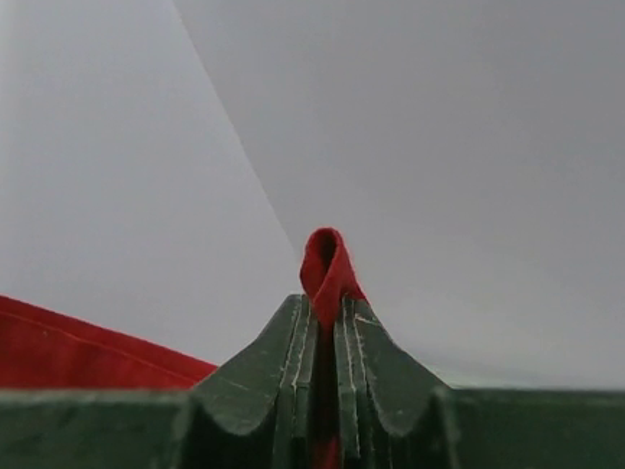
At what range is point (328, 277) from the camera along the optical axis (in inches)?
4.90

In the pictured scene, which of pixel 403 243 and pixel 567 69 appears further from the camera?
pixel 403 243

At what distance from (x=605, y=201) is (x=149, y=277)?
0.69 meters

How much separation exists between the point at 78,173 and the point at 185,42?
30.1 centimetres

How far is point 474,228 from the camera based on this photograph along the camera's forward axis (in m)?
0.84

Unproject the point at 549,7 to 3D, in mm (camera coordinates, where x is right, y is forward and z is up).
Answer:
(257, 595, 246)

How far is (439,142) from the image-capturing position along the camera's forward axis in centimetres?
79.1

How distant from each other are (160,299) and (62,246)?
7.32 inches

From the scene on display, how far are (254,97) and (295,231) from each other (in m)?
0.29

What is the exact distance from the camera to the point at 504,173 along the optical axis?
0.76m

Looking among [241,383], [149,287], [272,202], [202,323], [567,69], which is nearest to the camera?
[241,383]

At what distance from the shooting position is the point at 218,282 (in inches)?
41.08

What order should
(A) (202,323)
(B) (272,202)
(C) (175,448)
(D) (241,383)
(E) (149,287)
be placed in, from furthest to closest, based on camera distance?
1. (B) (272,202)
2. (A) (202,323)
3. (E) (149,287)
4. (D) (241,383)
5. (C) (175,448)

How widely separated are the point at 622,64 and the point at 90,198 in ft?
2.44

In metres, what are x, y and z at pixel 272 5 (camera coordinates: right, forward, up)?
(-0.060, 0.832, 0.342)

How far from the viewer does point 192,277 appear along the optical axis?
100.5 cm

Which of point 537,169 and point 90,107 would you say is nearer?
point 537,169

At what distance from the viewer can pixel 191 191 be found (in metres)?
1.00

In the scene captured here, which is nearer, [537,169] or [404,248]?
[537,169]

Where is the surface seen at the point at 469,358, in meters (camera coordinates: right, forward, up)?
(0.284, 1.024, -0.223)

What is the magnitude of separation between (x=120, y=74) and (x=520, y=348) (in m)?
0.79

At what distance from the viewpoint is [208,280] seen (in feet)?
3.38

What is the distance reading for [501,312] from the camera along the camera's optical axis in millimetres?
911
